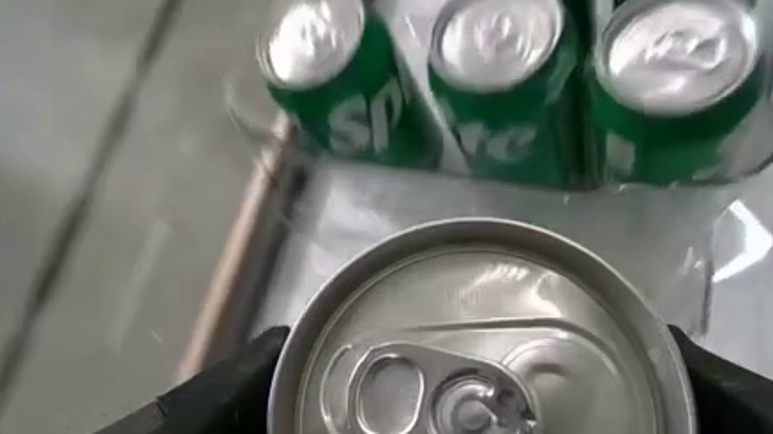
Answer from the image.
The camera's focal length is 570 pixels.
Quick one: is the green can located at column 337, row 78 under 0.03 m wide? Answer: no
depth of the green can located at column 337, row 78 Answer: 259 mm
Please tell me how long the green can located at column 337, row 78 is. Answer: 84 mm
